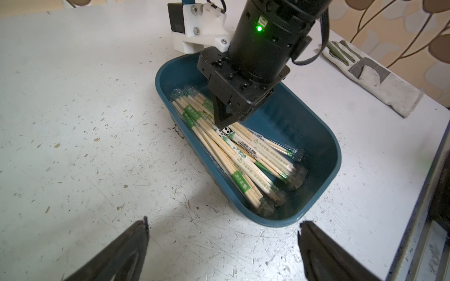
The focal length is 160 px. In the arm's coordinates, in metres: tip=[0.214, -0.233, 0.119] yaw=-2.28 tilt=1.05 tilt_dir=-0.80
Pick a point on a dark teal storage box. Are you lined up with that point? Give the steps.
Dark teal storage box: at (285, 120)
Spot straight below the gripper: (209, 237)
Error right in the picture: about 0.116 m
Error up in the picture: about 0.159 m
Picture right, in the arm's axes = (cos(yaw), sin(yaw)) = (cos(-2.28), sin(-2.28)) = (-0.651, -0.759)
Picture up, in the arm's axes = (-sin(yaw), cos(yaw)) = (0.759, -0.651)
Move = error right * picture right + error up * picture up = 0.116 * (-0.651, -0.759) + 0.159 * (0.759, -0.651) = (0.045, -0.192) m
Goal = tip + move = (0.214, -0.233) + (0.045, -0.192) = (0.259, -0.425) m
Distance to move = sqrt(0.045^2 + (-0.192)^2) = 0.197 m
Lined up (within 0.02 m)? 0.197 >= 0.02, so no
